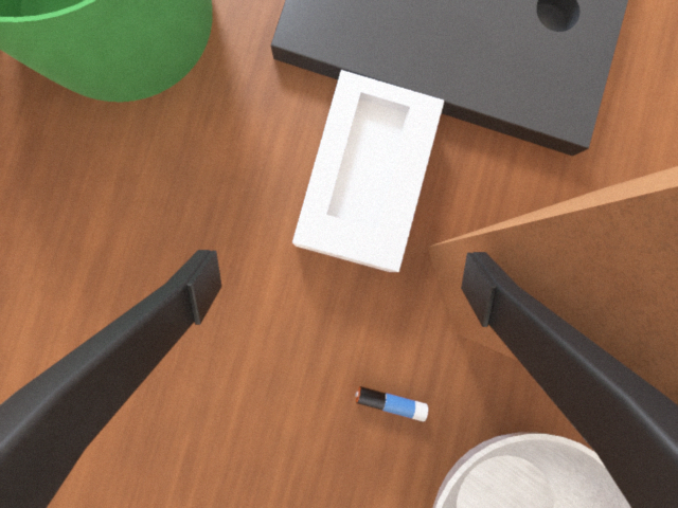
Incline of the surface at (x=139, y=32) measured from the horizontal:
89 degrees
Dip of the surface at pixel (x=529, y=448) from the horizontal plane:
44 degrees
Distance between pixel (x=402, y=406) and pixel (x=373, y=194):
5.2 inches
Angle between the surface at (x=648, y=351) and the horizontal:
90 degrees
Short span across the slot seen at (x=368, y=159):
1.2 inches
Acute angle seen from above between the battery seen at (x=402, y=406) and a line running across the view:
16 degrees
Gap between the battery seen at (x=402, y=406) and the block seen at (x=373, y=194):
2.9 inches
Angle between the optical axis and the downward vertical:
4 degrees
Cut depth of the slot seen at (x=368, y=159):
0.4 inches
